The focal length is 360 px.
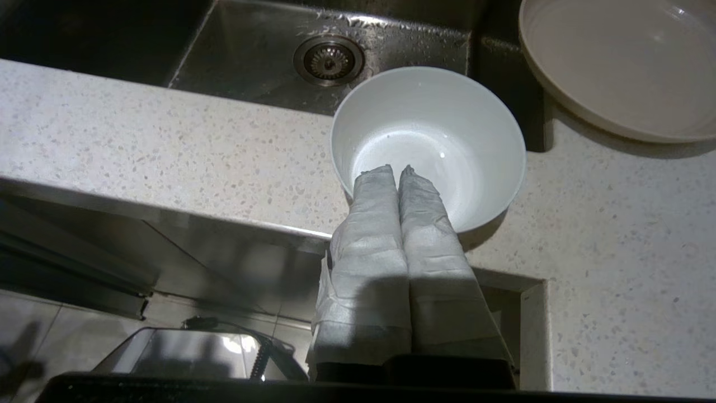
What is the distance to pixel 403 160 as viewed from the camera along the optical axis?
0.273 metres

